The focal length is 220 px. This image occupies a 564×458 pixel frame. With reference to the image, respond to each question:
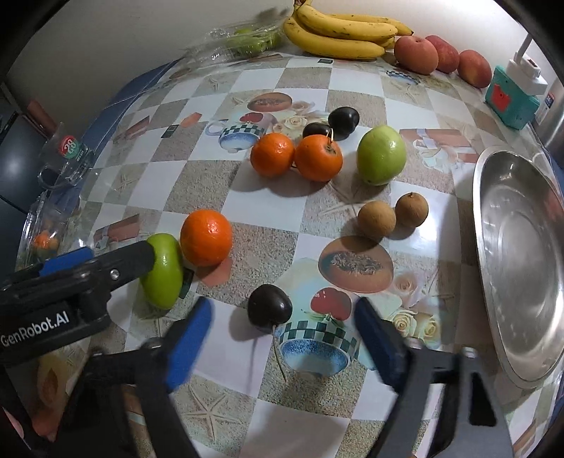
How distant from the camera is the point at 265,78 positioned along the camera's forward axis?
9.04 inches

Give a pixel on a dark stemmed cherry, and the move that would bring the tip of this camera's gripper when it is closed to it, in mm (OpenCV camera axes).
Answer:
(269, 309), offset (-8, 2, -10)

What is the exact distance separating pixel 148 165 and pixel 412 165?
0.282 m

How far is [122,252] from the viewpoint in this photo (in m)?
0.092

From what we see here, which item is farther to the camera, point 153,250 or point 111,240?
point 111,240

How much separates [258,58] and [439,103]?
0.932 feet

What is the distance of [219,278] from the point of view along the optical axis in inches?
5.99

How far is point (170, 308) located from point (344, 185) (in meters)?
0.165

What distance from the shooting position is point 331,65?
222 mm

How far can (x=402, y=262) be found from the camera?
0.133 m

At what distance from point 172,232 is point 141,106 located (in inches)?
12.11

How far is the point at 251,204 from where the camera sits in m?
0.168

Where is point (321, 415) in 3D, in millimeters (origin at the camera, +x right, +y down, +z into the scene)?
(27, 115, 108)

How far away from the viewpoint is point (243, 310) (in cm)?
14.1

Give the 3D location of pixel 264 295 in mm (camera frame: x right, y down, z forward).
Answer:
(-9, 31, 123)

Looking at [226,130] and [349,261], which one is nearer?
[349,261]

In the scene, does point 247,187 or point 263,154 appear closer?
point 263,154

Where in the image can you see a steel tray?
[521, 260]

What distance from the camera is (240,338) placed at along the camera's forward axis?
13.5 cm
